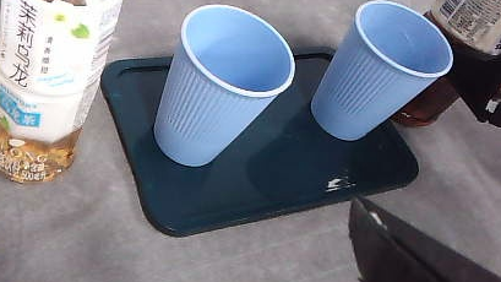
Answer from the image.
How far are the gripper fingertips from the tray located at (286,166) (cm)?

35.2

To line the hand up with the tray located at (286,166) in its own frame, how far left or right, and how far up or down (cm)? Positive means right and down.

[9.4, 15.4]

